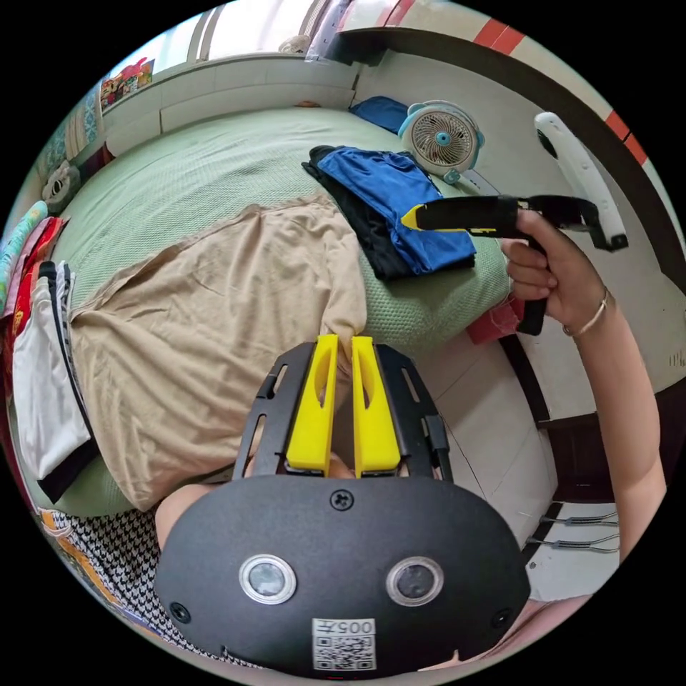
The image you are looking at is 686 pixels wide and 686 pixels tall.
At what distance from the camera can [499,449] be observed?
33.86 inches

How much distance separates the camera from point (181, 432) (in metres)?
0.187

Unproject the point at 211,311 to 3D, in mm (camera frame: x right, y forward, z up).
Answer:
(-184, 234, 49)

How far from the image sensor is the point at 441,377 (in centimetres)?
87.7

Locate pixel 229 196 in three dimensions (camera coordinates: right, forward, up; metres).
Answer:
(-0.244, 0.299, 0.311)

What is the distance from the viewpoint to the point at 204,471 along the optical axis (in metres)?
0.203

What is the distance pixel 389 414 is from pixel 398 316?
245 mm

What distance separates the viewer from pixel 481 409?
2.934ft

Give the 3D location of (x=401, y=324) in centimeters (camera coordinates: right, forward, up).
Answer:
(8.5, 30.5, 3.7)

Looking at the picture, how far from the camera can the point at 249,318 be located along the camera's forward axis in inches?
9.33

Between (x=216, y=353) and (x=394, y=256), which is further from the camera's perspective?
(x=394, y=256)

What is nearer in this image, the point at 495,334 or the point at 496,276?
the point at 496,276

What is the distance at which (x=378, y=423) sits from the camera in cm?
7.6

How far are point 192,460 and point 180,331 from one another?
172 mm

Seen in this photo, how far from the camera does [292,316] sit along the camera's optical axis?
0.252 m

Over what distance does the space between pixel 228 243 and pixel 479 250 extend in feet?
1.882

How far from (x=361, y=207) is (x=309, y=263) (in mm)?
143

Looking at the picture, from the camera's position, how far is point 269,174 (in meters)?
0.346

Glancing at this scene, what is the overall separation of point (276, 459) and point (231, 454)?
210 millimetres

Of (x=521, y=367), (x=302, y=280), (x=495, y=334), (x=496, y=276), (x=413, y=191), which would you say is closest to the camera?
(x=302, y=280)

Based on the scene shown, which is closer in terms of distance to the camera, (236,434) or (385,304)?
(236,434)

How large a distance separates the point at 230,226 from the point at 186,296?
14.2cm

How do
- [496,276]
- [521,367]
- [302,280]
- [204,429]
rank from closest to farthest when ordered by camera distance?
[204,429] < [302,280] < [496,276] < [521,367]
